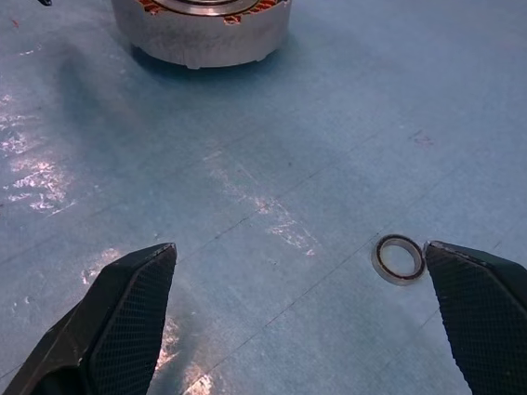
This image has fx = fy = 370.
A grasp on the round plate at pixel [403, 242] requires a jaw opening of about 2.0 cm.
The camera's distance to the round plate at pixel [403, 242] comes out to 15.2 cm.
